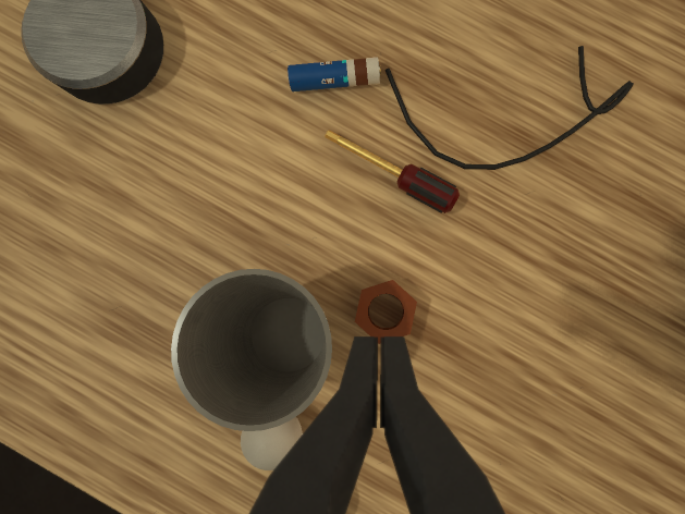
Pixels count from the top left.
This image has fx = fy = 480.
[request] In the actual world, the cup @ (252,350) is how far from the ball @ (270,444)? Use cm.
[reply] They're about 6.7cm apart.
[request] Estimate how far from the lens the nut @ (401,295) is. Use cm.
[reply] That's 32.1cm.
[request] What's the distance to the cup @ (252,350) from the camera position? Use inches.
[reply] 13.4in from the camera.
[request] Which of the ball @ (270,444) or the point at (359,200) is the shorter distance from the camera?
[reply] The ball @ (270,444) is in front.
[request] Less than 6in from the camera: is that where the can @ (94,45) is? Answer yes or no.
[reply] No
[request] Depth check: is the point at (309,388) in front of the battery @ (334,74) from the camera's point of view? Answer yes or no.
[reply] Yes
